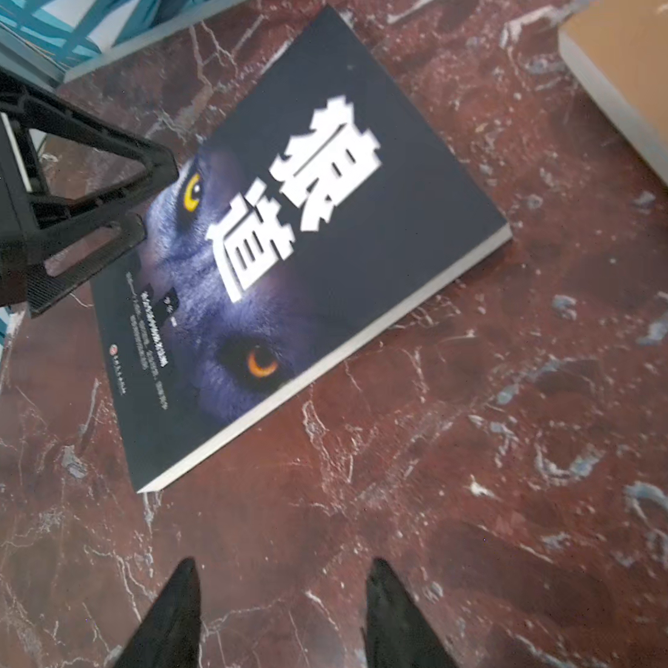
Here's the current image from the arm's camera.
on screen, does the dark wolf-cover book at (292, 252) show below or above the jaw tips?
Above
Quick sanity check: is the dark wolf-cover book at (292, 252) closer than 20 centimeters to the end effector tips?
Yes
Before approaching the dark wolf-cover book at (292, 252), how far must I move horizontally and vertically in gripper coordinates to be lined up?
Right 0.5 centimeters and up 3.9 centimeters
